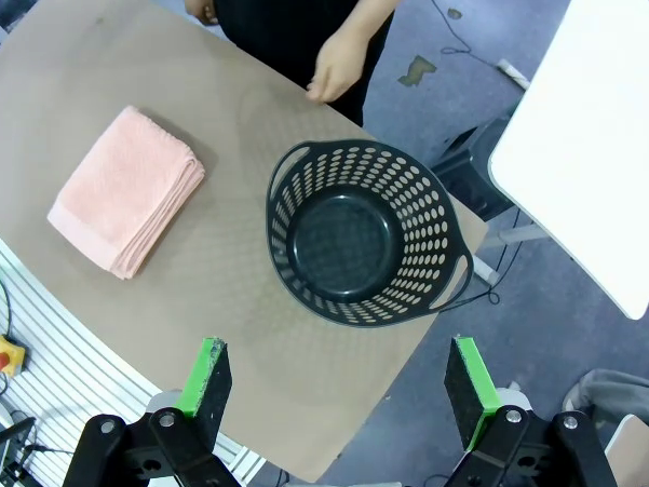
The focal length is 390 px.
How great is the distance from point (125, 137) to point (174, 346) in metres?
0.38

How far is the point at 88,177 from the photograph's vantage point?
587mm

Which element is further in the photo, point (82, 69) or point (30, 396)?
point (30, 396)

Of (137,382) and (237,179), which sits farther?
(137,382)

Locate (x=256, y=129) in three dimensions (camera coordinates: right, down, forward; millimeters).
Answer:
(-124, -209, 687)

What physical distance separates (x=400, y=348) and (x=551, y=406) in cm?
157.6

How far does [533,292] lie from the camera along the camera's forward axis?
5.583 ft

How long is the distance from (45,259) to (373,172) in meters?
0.63

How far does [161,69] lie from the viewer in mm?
678

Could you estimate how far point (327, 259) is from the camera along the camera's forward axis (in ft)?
2.22

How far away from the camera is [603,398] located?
1484 mm

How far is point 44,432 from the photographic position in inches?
28.05

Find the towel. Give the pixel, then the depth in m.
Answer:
(129, 192), 0.595 m

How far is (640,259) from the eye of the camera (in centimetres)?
76.8

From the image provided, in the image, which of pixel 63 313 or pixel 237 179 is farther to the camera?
pixel 63 313

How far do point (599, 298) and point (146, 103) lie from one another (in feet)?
7.24

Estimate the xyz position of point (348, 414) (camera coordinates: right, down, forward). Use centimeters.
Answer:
(4.3, 30.8, 65.9)

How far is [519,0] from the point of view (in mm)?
1869
